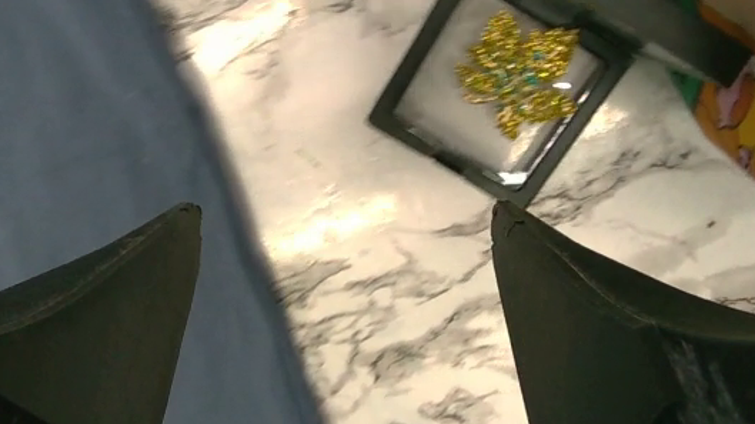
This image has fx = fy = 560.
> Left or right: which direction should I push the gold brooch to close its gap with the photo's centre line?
Left.
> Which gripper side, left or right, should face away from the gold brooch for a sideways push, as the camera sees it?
Left.
